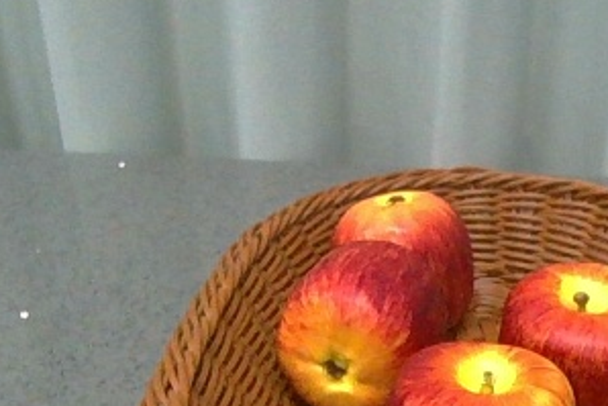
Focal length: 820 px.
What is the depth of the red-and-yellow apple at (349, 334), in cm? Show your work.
Real span ~ 7.4 cm
Endpoints: (301, 394), (415, 253)
Span in the image = sqrt((415 - 301)**2 + (394 - 253)**2) = 181 px
Depth = focal length * real span / span in the image = 820 * 7.4 / 181 = 33.5 cm
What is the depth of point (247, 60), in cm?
63.4
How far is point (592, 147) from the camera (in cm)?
67.5
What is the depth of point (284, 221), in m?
0.396
